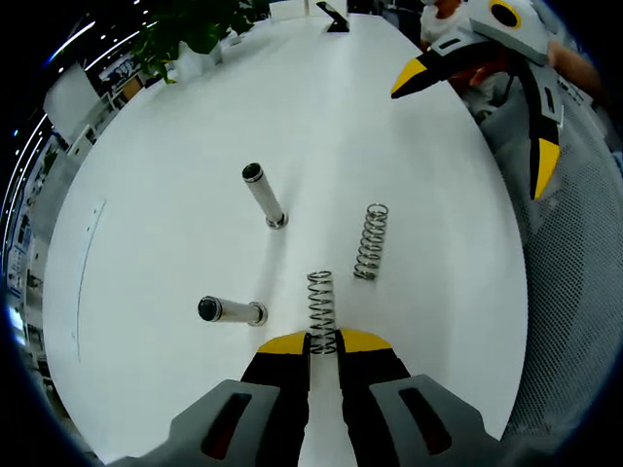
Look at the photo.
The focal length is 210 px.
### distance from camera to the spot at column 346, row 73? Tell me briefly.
Looks like 25.9 cm.

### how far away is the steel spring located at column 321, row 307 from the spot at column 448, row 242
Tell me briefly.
Straight line: 11.1 cm.

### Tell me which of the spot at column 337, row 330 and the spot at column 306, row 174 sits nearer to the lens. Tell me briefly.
The spot at column 337, row 330 is closest.

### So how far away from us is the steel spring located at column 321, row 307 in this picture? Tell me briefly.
That's 13.3 cm.

